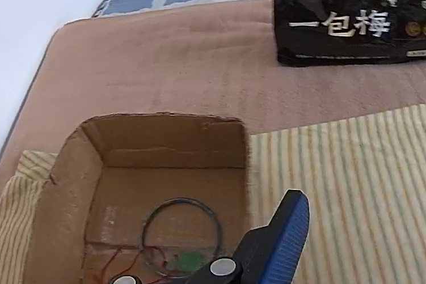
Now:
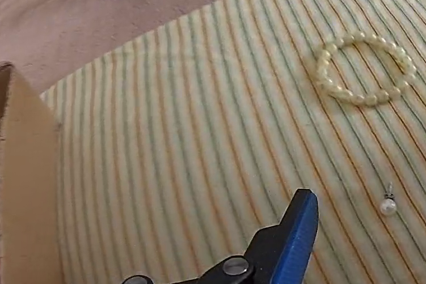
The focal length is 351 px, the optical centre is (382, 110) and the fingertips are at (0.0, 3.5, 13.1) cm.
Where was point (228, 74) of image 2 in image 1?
[410, 170]
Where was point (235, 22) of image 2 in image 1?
[411, 130]
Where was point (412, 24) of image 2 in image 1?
out of view
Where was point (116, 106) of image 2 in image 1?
[315, 173]
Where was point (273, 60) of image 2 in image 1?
out of view
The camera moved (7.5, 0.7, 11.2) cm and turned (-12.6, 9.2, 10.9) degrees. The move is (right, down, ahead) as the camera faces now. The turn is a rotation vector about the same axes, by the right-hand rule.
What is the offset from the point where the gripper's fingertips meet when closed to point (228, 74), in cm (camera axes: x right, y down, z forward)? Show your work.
Match in image 1: (410, 170)
Lens distortion: too large to triangulate
Depth by eye ≈ 20.6 cm
Right of the camera ≈ -9.8 cm
Down from the camera ≈ -2.3 cm
From the fingertips = (right, down, depth) - fingertips = (-9.8, -2.3, 20.6) - (0.0, 3.5, 13.1) = (-9.8, -5.8, 7.5) cm
Would closing now pinch that exact spot? no
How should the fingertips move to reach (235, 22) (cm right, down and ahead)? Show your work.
Match in image 1: (411, 130)
Lens distortion: too large to triangulate
Depth by eye ≈ 23.0 cm
Right of the camera ≈ -10.6 cm
Down from the camera ≈ -6.4 cm
From the fingertips = (right, down, depth) - fingertips = (-10.6, -6.4, 23.0) - (0.0, 3.5, 13.1) = (-10.6, -9.9, 9.9) cm
Would closing now pinch that exact spot? no
